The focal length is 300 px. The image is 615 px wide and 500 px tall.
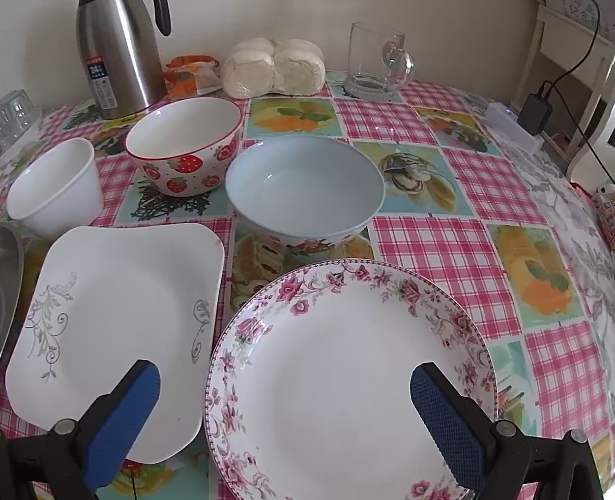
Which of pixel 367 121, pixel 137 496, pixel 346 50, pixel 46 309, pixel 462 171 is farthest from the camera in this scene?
pixel 346 50

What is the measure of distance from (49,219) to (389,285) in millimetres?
291

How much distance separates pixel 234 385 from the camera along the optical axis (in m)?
0.162

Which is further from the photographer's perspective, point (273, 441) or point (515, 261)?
point (515, 261)

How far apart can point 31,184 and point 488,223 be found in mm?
494

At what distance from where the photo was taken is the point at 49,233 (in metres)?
0.209

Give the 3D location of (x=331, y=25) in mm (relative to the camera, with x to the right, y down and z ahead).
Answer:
(55, -424, 453)

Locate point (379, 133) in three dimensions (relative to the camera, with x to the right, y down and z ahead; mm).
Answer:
(91, -147, 353)

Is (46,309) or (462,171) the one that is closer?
(46,309)

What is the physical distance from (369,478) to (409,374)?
0.073 metres

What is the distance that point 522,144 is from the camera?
397 millimetres

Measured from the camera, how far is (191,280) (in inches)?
7.80

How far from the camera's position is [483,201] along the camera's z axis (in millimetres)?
297

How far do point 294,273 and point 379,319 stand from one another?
67 millimetres

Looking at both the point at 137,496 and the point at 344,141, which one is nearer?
the point at 137,496

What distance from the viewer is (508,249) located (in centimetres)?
25.8

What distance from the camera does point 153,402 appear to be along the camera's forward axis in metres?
0.086

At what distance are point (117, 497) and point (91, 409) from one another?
136 mm

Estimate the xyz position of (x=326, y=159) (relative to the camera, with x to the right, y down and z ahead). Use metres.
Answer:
(0.017, -0.076, 0.247)

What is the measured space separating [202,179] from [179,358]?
0.152 meters

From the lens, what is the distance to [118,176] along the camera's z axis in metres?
0.291

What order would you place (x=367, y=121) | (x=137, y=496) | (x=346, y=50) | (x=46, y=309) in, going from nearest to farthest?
(x=137, y=496) < (x=46, y=309) < (x=367, y=121) < (x=346, y=50)

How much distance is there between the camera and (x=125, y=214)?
25.7cm
